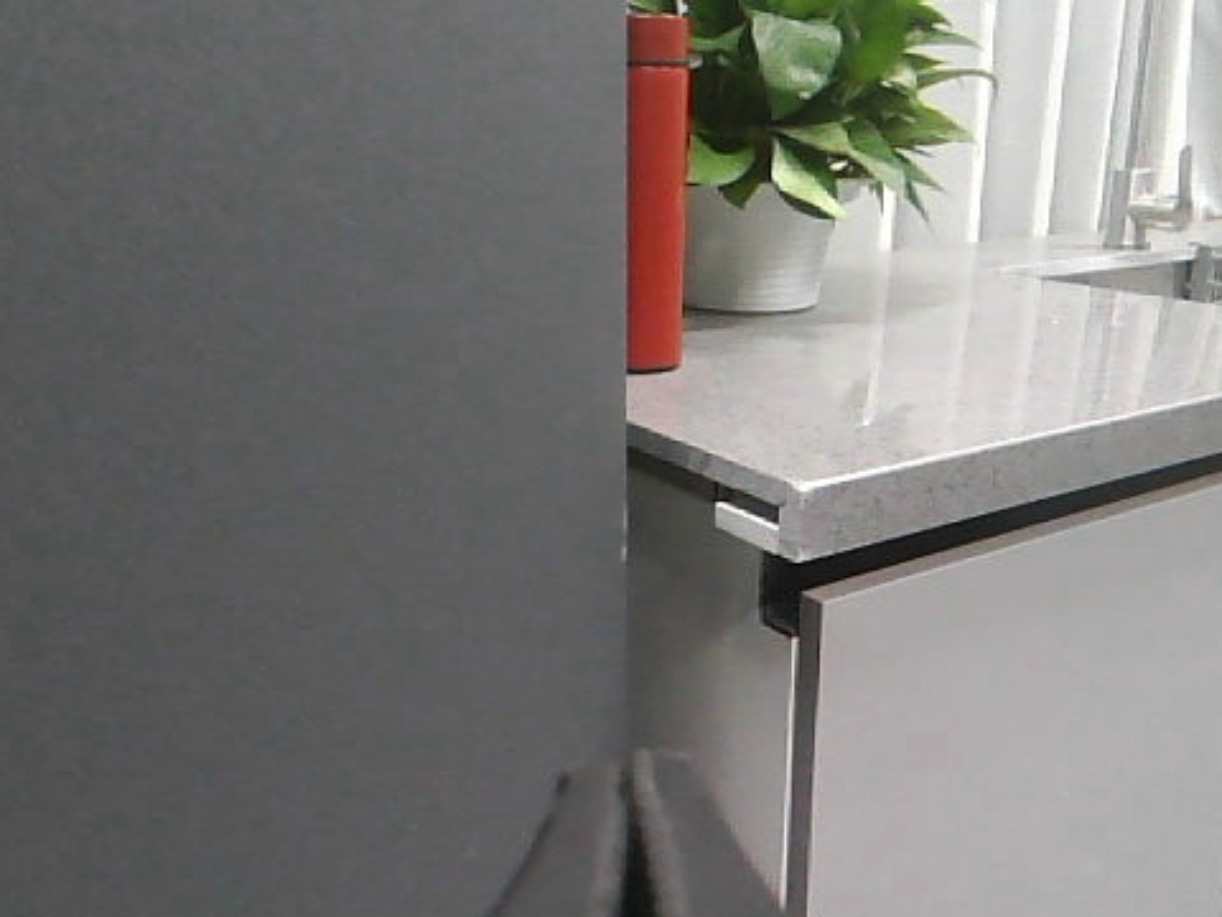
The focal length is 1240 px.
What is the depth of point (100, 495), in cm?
36.5
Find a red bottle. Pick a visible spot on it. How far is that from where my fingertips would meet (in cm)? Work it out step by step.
Where the fingertips would meet: pixel (638, 839), depth: about 11.7 cm
Red bottle: pixel (658, 184), depth: about 83.8 cm
Forward = object depth - fingertip depth = 83.8 - 11.7 = 72.1 cm
Right of the fingertips: about 1.7 cm
Down from the fingertips: about -24.4 cm
Total distance = sqrt(forward^2 + right^2 + down^2) = sqrt(72.1^2 + 1.7^2 + (-24.4)^2) = 76.1 cm
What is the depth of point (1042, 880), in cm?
87.0
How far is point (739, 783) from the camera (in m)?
0.745
